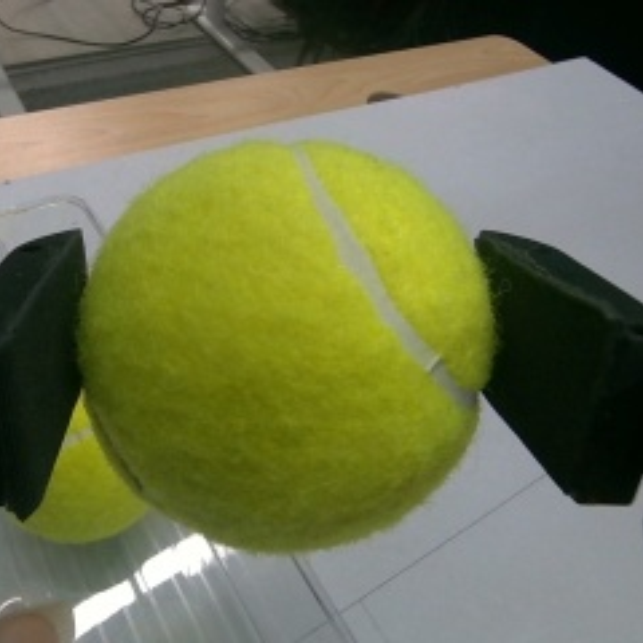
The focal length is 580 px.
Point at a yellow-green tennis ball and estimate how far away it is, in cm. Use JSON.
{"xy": [285, 317], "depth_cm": 7.8}
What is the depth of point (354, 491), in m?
0.083
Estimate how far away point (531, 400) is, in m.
0.093
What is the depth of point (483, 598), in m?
0.235
